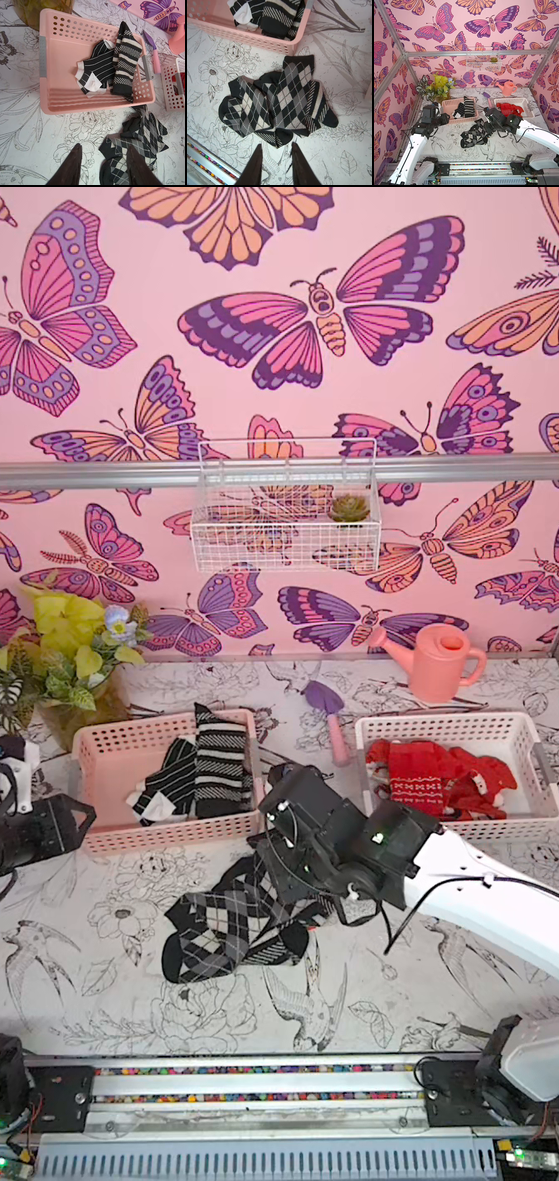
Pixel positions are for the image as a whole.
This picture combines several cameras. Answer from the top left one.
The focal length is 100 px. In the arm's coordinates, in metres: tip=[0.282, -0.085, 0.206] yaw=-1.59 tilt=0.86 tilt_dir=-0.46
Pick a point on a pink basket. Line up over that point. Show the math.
Pink basket: at (61, 71)
Going straight down, the gripper lands at: (70, 133)
Error right in the picture ≈ -0.039 m
Error up in the picture ≈ 0.147 m
Picture right, in the arm's axes = (cos(yaw), sin(yaw)) = (cos(-1.59), sin(-1.59)) = (-0.019, -1.000)
Picture up, in the arm's axes = (-sin(yaw), cos(yaw)) = (1.000, -0.019)
Move = error right · picture right + error up · picture up = -0.039 · (-0.019, -1.000) + 0.147 · (1.000, -0.019) = (0.148, 0.036) m
New position = tip + move = (0.282, -0.085) + (0.148, 0.036) = (0.430, -0.049) m
Distance to move = √(0.148² + 0.036²) = 0.152 m
Already lined up (within 0.02 m)? 0.152 ≥ 0.02, so no
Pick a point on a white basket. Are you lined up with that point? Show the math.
White basket: at (170, 89)
Going straight down, the gripper lands at: (70, 133)
Error right in the picture ≈ 0.384 m
Error up in the picture ≈ 0.146 m
Picture right, in the arm's axes = (cos(yaw), sin(yaw)) = (cos(-1.59), sin(-1.59)) = (-0.019, -1.000)
Picture up, in the arm's axes = (-sin(yaw), cos(yaw)) = (1.000, -0.019)
Move = error right · picture right + error up · picture up = 0.384 · (-0.019, -1.000) + 0.146 · (1.000, -0.019) = (0.139, -0.387) m
New position = tip + move = (0.282, -0.085) + (0.139, -0.387) = (0.421, -0.472) m
Distance to move = √(0.139² + (-0.387)²) = 0.411 m
Lined up (within 0.02 m)? 0.411 ≥ 0.02, so no
